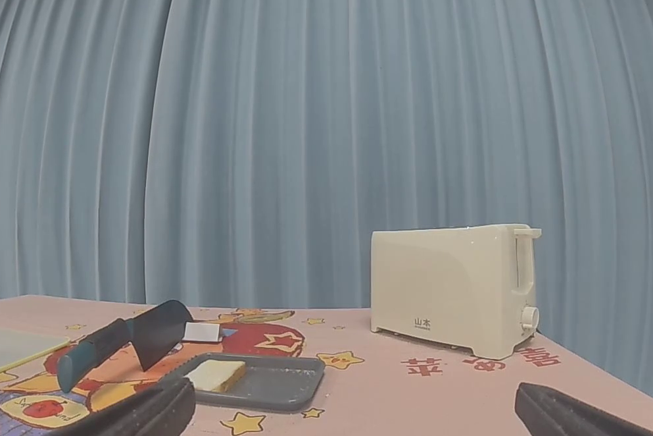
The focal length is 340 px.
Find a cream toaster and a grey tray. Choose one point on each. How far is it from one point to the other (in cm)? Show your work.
Cream toaster: at (448, 287), depth ≈ 41.9 cm
Grey tray: at (273, 385), depth ≈ 31.9 cm
Gap across the image ≈ 21.6 cm
Depth gap = 41.9 − 31.9 = 10.0 cm
Total distance = √(gap across the image² + depth gap²) = √(21.6² + 10.0²) = 23.8 cm
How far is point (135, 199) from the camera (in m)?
1.222
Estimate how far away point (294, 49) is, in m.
1.264
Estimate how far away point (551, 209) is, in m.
1.207
